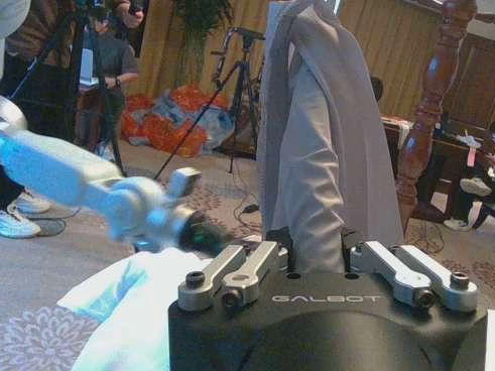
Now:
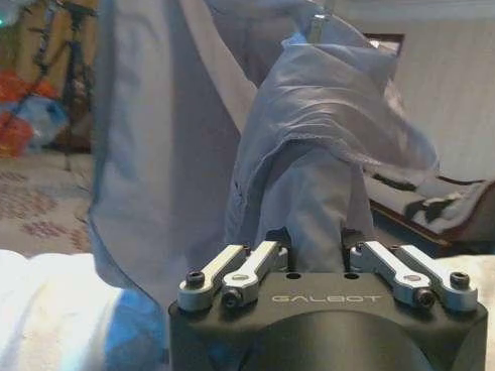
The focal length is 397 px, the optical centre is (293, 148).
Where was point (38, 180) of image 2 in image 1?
[208, 180]
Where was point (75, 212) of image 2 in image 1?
[233, 211]
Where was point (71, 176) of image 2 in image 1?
[232, 178]
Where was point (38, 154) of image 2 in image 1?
[210, 156]
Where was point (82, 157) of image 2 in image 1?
[241, 161]
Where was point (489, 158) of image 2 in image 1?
out of view
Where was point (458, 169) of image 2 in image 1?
out of view
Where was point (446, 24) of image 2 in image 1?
out of view
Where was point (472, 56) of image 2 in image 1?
out of view
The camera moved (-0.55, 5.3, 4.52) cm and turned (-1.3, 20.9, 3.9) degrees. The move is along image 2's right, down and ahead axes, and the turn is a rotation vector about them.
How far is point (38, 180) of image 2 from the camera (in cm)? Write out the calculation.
Same point in image 1: (208, 180)
Lens distortion: small
Corrected for the turn = (208, 180) rotated by (1.3, -20.9, -3.9) degrees = (39, 187)
Shift in y = 187 - 180 = 7 px, too small to triangulate
Depth by eye ≈ 278.8 cm
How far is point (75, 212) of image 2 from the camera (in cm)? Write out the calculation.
Same point in image 1: (233, 211)
Lens distortion: small
Corrected for the turn = (233, 211) rotated by (1.3, -20.9, -3.9) degrees = (74, 219)
Shift in y = 219 - 212 = 7 px, too small to triangulate
Depth by eye ≈ 244.1 cm
